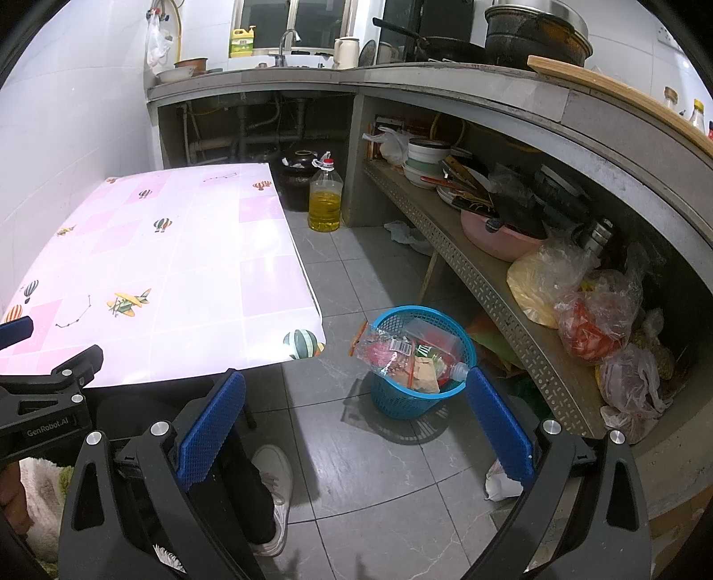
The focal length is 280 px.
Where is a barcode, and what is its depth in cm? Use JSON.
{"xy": [402, 347], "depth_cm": 55.4}
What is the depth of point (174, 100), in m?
0.805
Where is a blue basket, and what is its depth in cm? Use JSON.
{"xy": [397, 401], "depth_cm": 55.8}
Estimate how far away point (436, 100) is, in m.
0.485
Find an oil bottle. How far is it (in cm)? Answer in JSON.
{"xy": [325, 186], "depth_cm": 116.0}
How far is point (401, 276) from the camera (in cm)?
107.7
